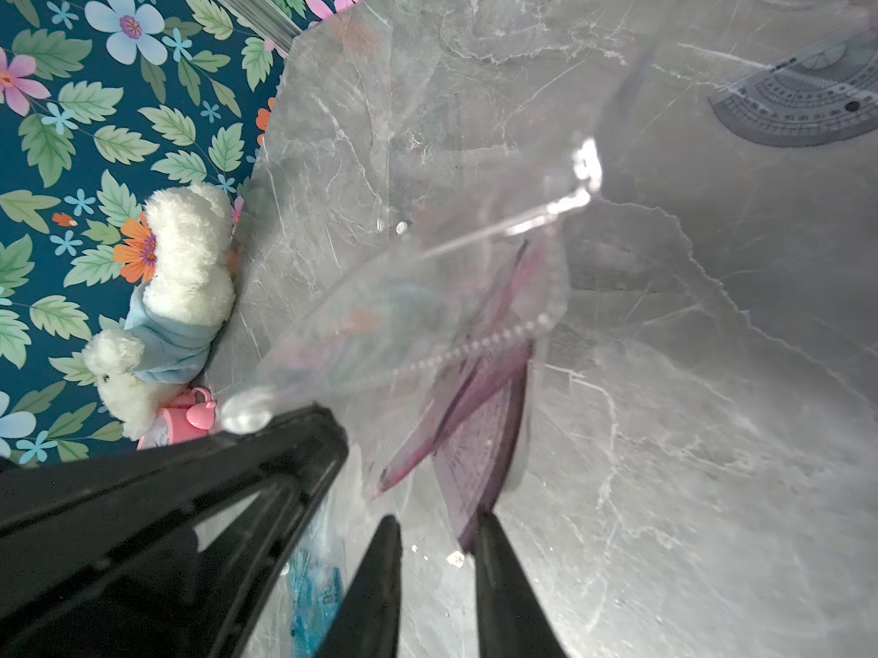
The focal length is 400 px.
(1) How far off is the grey-purple protractor from the hand's fingertips? Report lengths in cm.
Solution: Around 28.5 centimeters.
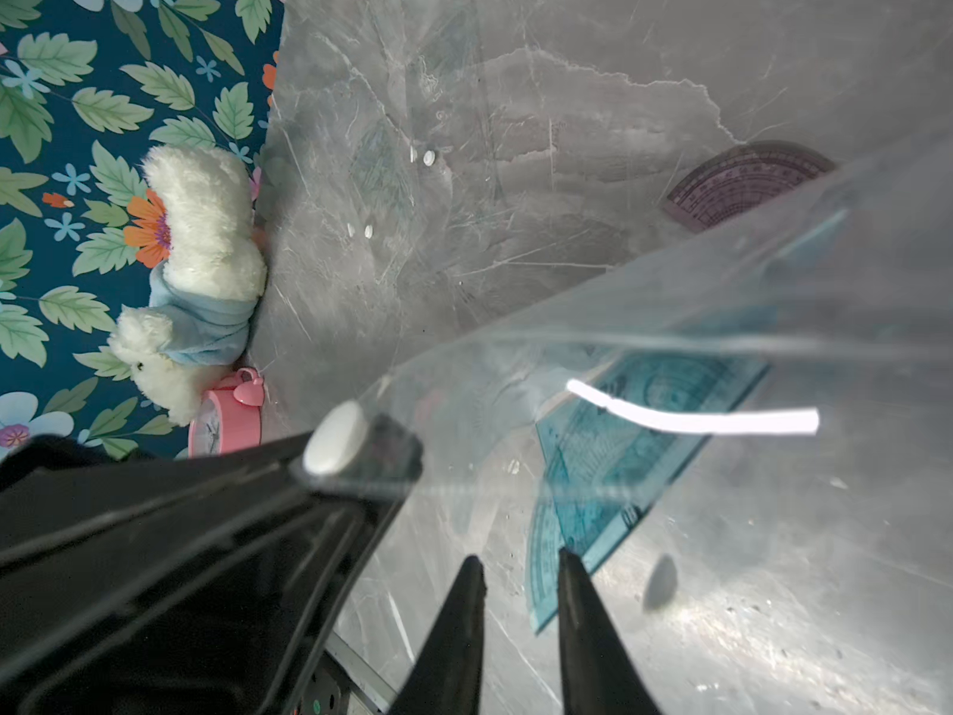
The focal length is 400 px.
(2) How far off is the teal protractor from the hand's fingertips? Report lengths in cm.
Solution: Around 14.7 centimeters.
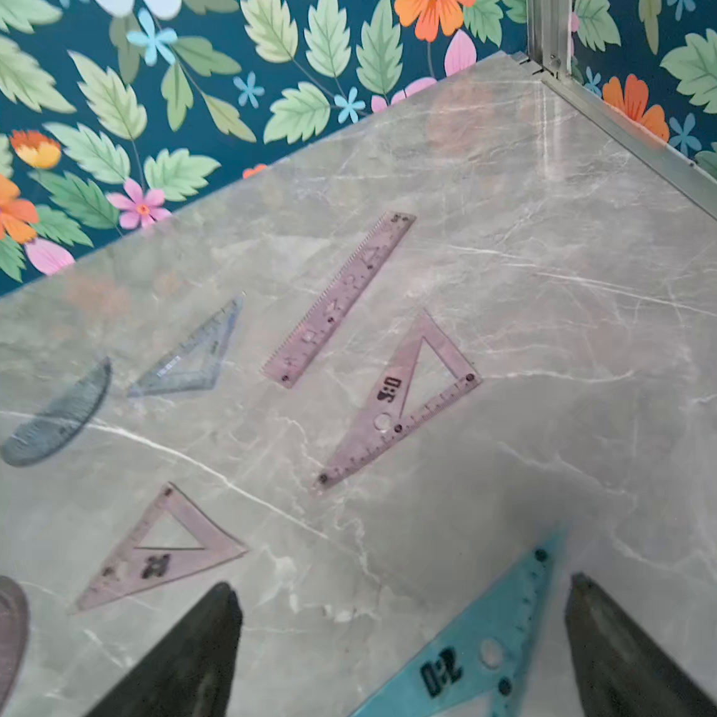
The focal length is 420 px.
(3) How far off is the teal set square at (518, 604) from the hand's fingertips? Report lengths in cm.
Solution: Around 10.7 centimeters.
